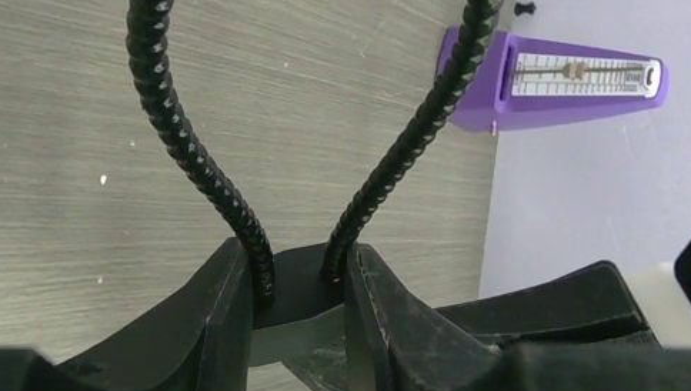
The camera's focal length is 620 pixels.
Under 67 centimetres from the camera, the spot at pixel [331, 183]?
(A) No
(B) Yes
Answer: B
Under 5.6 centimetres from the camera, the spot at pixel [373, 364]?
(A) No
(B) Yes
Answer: A
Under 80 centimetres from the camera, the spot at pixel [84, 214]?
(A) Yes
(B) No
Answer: A
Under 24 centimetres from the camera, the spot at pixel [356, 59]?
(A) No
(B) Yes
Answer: A
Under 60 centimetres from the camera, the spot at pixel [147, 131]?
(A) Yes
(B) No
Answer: A
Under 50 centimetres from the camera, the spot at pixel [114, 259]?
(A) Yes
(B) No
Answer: A
